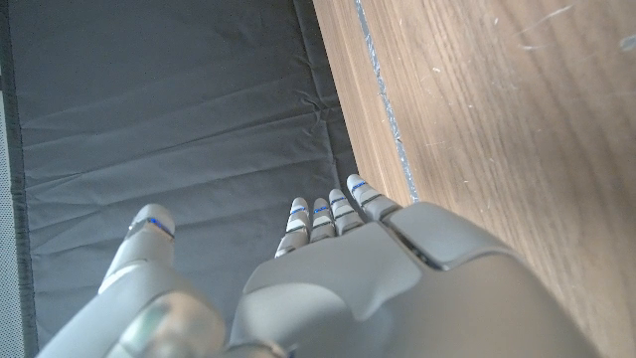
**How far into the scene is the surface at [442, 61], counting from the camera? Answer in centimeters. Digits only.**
16.4

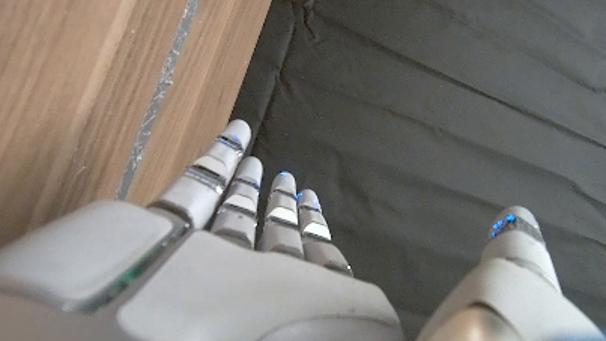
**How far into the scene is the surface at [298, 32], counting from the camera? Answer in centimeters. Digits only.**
56.4

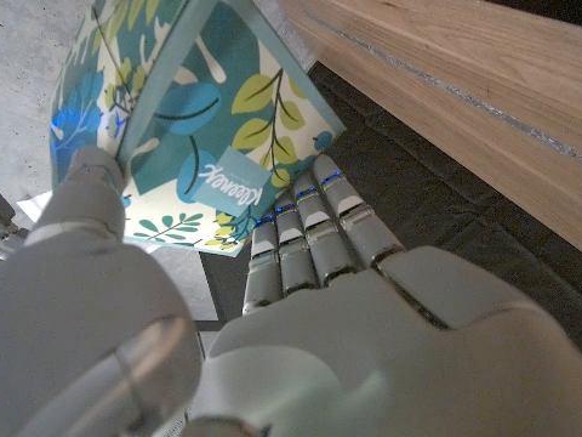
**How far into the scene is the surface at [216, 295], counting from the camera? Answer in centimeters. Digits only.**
99.0

